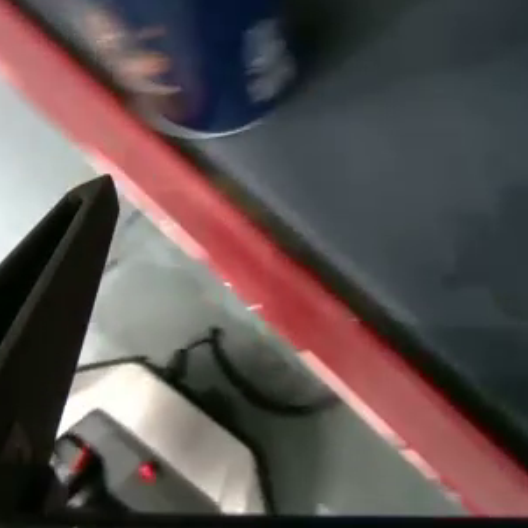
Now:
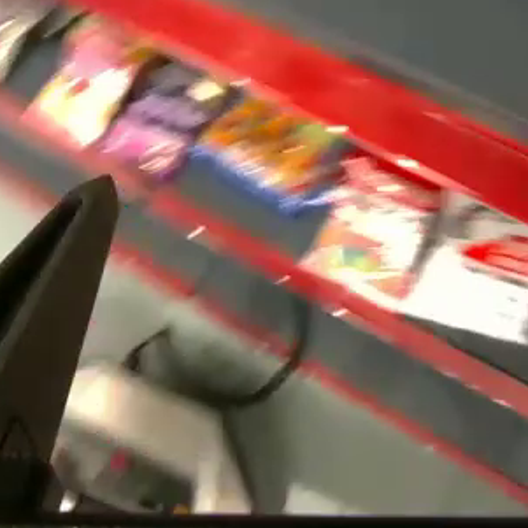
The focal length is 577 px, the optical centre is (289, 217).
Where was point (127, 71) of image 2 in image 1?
hidden
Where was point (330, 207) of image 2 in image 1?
hidden
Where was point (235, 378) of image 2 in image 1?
[278, 387]
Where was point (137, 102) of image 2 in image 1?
hidden
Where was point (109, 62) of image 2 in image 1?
hidden
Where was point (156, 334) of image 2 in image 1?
[204, 322]
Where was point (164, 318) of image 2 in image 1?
[213, 307]
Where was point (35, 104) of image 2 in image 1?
hidden
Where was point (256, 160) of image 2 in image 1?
hidden
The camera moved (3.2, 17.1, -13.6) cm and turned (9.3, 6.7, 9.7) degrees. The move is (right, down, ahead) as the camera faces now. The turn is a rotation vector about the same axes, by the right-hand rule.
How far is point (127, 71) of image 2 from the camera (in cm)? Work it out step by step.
In image 1: hidden, so can't triangulate
Depth by eye ≈ 78.1 cm
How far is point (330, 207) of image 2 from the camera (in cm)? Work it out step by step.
In image 1: hidden, so can't triangulate
Depth by eye ≈ 69.9 cm
